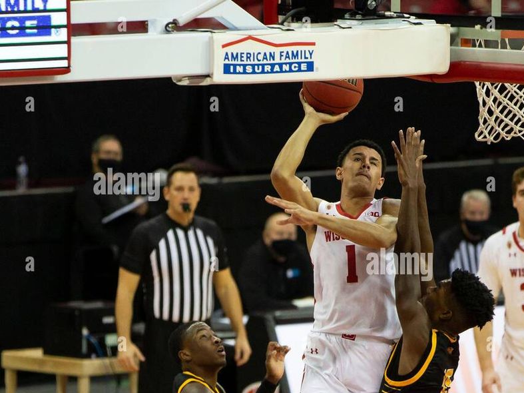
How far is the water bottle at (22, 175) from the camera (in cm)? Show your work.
Edges: (22, 156), (22, 191)
Actual size ≈ 31.4 cm
Size in the image = 191 − 156 = 35 px
Focal length ≈ 1510 px
Depth = focal length × actual size / size in the image = 1510 × 31.4 / 35 = 1354.7 cm
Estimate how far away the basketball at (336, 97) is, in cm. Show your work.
Edges: (301, 93), (363, 90)
Actual size ≈ 29.5 cm
Size in the image = √((363 − 301)² + (93 − 90)²) = 62 px
Depth = focal length × actual size / size in the image = 1510 × 29.5 / 62 = 718.5 cm
